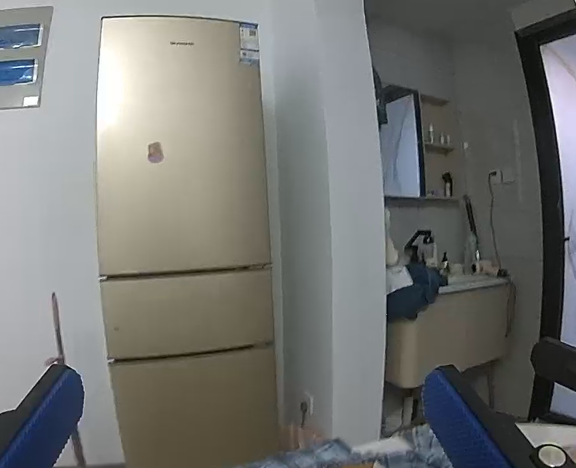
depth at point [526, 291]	1.9 m
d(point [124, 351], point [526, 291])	2.0 m
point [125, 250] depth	1.1 m
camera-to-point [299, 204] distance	1.7 m
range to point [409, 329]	1.6 m
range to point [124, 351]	1.1 m
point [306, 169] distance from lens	1.6 m
